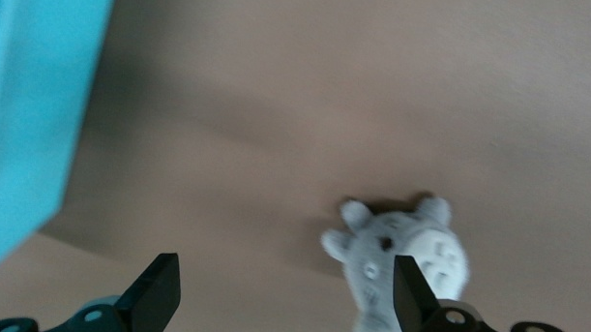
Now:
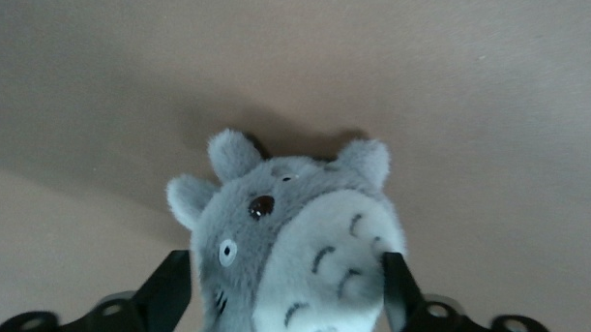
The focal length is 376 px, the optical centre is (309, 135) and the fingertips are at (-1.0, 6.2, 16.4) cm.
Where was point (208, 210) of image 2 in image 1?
[353, 249]
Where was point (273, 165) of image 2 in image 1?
[381, 218]
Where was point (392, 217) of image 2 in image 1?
[456, 242]
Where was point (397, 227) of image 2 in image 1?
[460, 248]
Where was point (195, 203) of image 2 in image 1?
[342, 246]
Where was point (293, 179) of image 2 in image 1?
[398, 226]
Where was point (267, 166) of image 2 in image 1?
[379, 220]
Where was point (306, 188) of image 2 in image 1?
[407, 231]
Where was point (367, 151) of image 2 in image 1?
[435, 205]
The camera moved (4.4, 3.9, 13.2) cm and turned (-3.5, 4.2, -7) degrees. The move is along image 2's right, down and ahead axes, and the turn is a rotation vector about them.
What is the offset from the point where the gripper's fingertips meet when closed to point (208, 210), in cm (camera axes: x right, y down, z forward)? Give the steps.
Same point in image 1: (353, 249)
Lens distortion: small
Without the rotation = (353, 249) rotated by (3.5, -4.2, 7) degrees = (312, 227)
Disparity in x = 312 - 208 = 104 px
Pixels from centre = 312 - 309 = 3 px
Depth = (focal length * move right - pixels from centre * move ahead) / disparity = (376 * 4.4 - 3 * 13.2) / 104 = (1654.4 - 39.6) / 104 = 1614.8 / 104 = 15.5 cm
Right of the camera = (x - centre x) * depth / focal length = (208 - 309) * 15.5 / 376 = -4.2 cm
Down from the camera = (y - centre y) * depth / focal length = (210 - 135) * 15.5 / 376 = 3.1 cm
Offset = (right, down, depth) - fingertips = (-4.2, 3.1, 15.5) - (-1.0, 6.2, 16.4) = (-3.2, -3.1, -0.9) cm
If I closed now, would that point be between the fingertips? no
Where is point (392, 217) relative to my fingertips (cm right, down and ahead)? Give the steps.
Same point in image 1: (456, 242)
Lens distortion: small
Without the rotation = (456, 242) rotated by (3.5, -4.2, 7) degrees = (411, 230)
Disparity in x = 411 - 392 = 19 px
Pixels from centre = 411 - 309 = 102 px
Depth = (focal length * move right - pixels from centre * move ahead) / disparity = (376 * 4.4 - 102 * 13.2) / 19 = (1654.4 - 1346.4) / 19 = 308 / 19 = 16.2 cm
Right of the camera = (x - centre x) * depth / focal length = (392 - 309) * 16.2 / 376 = 3.6 cm
Down from the camera = (y - centre y) * depth / focal length = (217 - 135) * 16.2 / 376 = 3.5 cm
Offset = (right, down, depth) - fingertips = (3.6, 3.5, 16.2) - (-1.0, 6.2, 16.4) = (4.6, -2.7, -0.2) cm
If I closed now, would that point be between the fingertips? no
